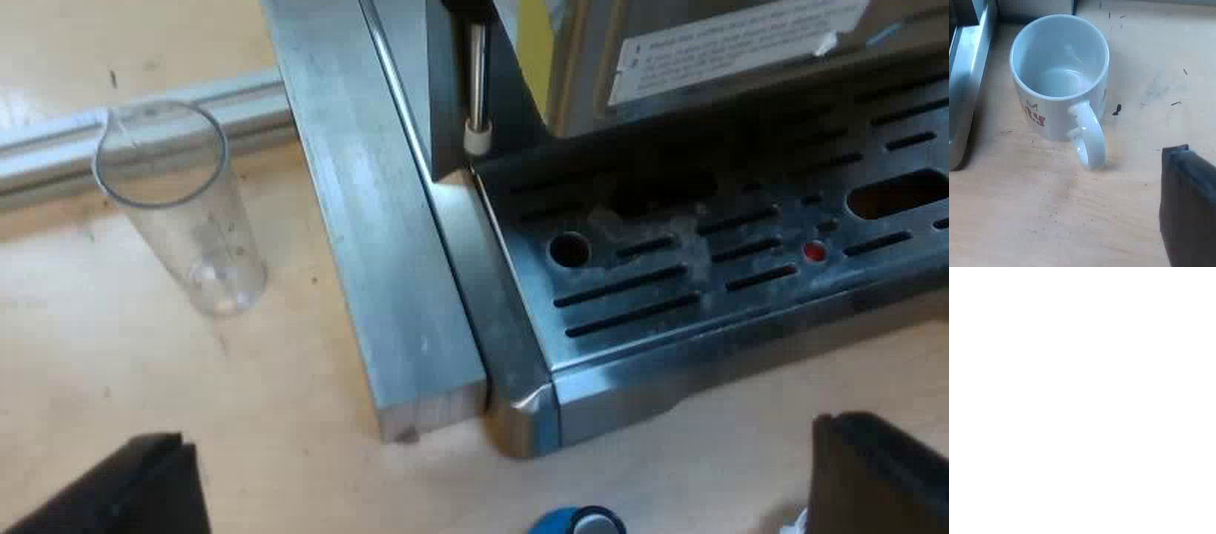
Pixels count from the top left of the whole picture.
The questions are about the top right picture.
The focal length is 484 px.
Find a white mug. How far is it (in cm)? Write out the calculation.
Location: (1058, 72)
Edge pixels: (1057, 140), (1060, 14)
Size in the image = √((1060 - 1057)² + (140 - 14)²) = 126 px
Real size ≈ 11.6 cm
Distance from the camera = focal length × real size / size in the image = 484 × 11.6 / 126 = 44.6 cm
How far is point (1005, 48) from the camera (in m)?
0.51
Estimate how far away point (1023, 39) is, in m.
0.41
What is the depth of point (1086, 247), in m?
0.41
